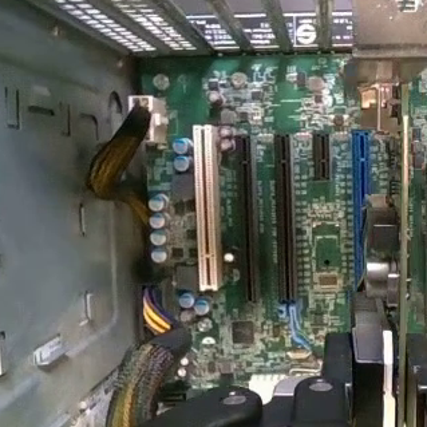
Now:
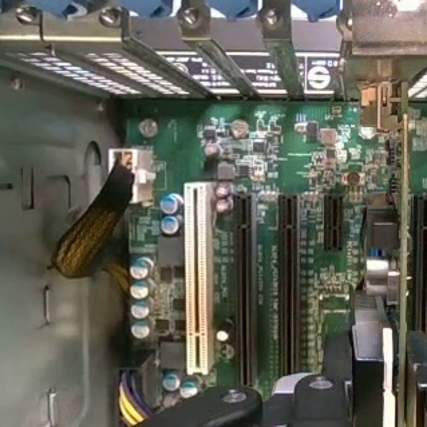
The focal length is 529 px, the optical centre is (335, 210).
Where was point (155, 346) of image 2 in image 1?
[172, 271]
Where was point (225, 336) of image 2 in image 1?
[231, 258]
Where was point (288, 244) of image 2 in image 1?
[283, 177]
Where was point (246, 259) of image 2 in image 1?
[248, 191]
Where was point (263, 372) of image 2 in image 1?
[265, 293]
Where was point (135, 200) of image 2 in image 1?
[152, 139]
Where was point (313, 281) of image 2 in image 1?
[307, 211]
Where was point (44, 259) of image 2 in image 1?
[79, 180]
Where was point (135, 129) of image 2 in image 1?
[150, 83]
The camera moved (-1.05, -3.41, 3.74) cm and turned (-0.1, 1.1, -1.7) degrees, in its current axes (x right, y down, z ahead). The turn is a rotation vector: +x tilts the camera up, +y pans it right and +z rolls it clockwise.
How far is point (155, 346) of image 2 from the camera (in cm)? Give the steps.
Match in image 1: (172, 271)
Lens distortion: small
Corrected for the turn = (172, 271) rotated by (0.1, -1.1, 1.7) degrees = (159, 265)
Shift in y = 265 - 346 = -81 px
Pixels from centre = 265 - 210 = 55 px
Depth = (focal length × move down - pixels from centre × move ahead) / shift = (529 × (-3.41) - 55 × 3.74) / (-81) = (-1803.89 - 205.7) / (-81) = -2009.59 / (-81) = 24.8 cm
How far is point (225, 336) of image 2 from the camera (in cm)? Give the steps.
Match in image 1: (231, 258)
Lens distortion: small
Corrected for the turn = (231, 258) rotated by (0.1, -1.1, 1.7) degrees = (219, 254)
Shift in y = 254 - 336 = -82 px
Pixels from centre = 254 - 210 = 44 px
Depth = (focal length × move down - pixels from centre × move ahead) / shift = (529 × (-3.41) - 44 × 3.74) / (-82) = (-1803.89 - 164.56) / (-82) = -1968.45 / (-82) = 24.0 cm
